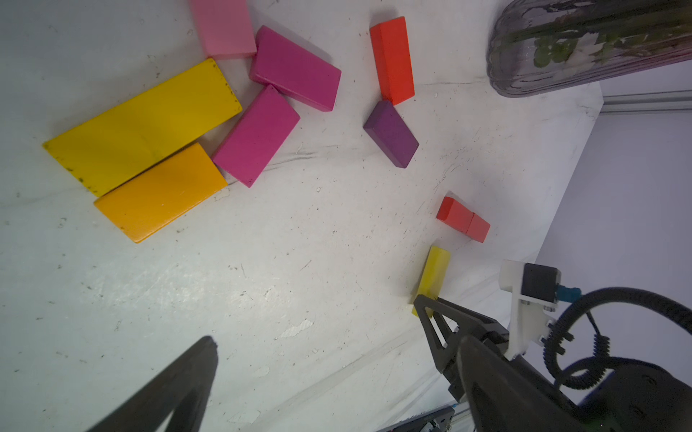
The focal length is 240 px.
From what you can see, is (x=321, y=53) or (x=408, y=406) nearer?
(x=321, y=53)

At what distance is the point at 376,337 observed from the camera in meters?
0.311

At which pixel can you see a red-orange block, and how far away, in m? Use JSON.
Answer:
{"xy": [393, 59], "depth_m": 0.203}

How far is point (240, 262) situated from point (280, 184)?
6.5 cm

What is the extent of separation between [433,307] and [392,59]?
0.263 metres

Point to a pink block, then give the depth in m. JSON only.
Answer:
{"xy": [224, 26], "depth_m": 0.136}

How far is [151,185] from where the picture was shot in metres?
0.136

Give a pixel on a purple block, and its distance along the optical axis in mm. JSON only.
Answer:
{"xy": [390, 133], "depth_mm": 221}

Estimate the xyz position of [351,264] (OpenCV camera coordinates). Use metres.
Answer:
(0.012, 0.050, 0.254)

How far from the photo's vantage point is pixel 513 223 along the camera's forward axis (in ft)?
1.493

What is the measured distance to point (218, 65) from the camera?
0.495ft

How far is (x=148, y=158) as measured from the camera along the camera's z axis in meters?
0.133

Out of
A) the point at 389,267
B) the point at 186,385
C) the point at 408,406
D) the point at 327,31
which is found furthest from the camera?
the point at 408,406

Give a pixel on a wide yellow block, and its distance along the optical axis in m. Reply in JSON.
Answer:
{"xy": [142, 123], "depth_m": 0.128}

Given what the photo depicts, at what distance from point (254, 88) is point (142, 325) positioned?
16.9 centimetres

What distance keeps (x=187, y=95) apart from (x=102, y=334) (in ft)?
0.493

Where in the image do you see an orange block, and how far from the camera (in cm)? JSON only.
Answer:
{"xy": [160, 191], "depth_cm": 13.9}

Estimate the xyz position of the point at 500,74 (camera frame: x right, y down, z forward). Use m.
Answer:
(0.190, -0.155, 0.288)

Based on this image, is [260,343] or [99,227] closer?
[99,227]

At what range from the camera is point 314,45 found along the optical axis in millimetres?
178

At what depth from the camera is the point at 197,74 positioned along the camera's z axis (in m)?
0.135

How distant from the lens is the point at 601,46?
0.725 ft
